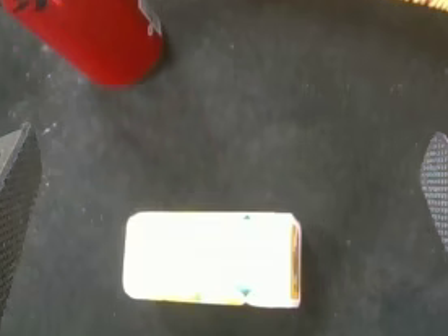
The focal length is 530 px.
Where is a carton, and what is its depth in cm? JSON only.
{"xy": [211, 262], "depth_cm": 23.7}
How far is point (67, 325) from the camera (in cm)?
29.8
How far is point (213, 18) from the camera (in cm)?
31.0
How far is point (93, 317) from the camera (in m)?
0.29
